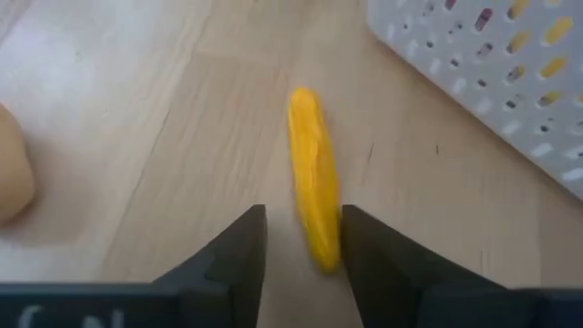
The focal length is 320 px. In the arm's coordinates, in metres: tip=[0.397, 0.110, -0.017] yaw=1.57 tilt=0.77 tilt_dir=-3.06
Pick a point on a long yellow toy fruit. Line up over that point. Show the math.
Long yellow toy fruit: at (311, 148)
Spot straight below the gripper: (303, 228)
Offset right in the image ≈ 0.004 m
Offset up in the image ≈ 0.022 m
Image right, in the arm's axes = (cos(yaw), sin(yaw)) = (cos(1.57), sin(1.57)) = (0.001, 1.000)
Image up, in the arm's axes = (-sin(yaw), cos(yaw)) = (-1.000, 0.001)
Move = offset right * image right + offset up * image up = 0.004 * (0.001, 1.000) + 0.022 * (-1.000, 0.001) = (-0.022, 0.004) m
New position = tip + move = (0.397, 0.110) + (-0.022, 0.004) = (0.375, 0.114) m
Length of the move = sqrt((-0.022)^2 + 0.004^2) = 0.022 m
Lined up to begin with (within 0.02 m)? 0.022 >= 0.02, so no
